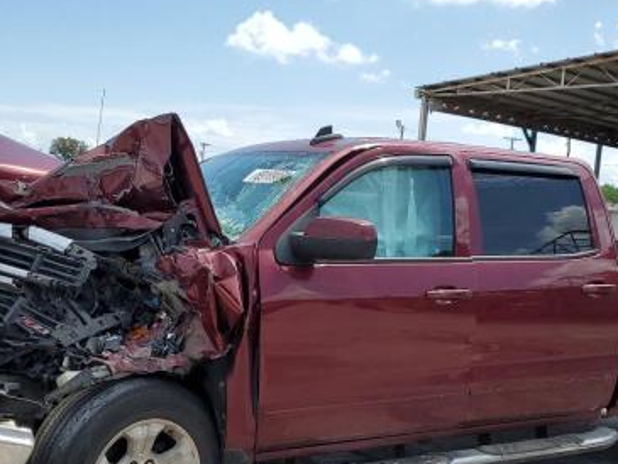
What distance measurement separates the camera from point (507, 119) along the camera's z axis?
23531mm

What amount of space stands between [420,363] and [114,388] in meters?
1.51

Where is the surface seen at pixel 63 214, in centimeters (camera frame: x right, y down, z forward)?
(-112, -8, 390)

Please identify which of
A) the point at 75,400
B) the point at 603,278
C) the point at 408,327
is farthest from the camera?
the point at 603,278

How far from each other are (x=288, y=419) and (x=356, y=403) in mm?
359

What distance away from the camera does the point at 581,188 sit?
5092 millimetres

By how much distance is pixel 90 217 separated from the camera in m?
3.91

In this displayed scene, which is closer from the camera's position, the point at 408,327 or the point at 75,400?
the point at 75,400

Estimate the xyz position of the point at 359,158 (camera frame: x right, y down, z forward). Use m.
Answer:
(0.25, -0.36, 4.22)

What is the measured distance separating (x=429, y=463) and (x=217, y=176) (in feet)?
6.32

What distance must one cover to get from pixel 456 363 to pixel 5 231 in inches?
87.9

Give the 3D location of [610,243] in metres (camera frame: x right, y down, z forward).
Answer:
(1.79, 0.07, 5.00)

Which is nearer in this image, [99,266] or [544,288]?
[99,266]

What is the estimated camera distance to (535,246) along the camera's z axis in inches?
185

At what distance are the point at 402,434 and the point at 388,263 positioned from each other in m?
0.87

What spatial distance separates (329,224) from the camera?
373 centimetres

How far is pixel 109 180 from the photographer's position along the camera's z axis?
3915mm

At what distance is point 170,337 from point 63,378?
474mm

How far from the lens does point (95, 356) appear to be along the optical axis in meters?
3.54

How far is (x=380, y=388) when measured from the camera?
4.01 metres

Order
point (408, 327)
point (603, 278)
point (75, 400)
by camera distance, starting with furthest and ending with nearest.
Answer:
1. point (603, 278)
2. point (408, 327)
3. point (75, 400)

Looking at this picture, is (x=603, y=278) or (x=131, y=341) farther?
(x=603, y=278)

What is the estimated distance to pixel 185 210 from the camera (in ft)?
12.8
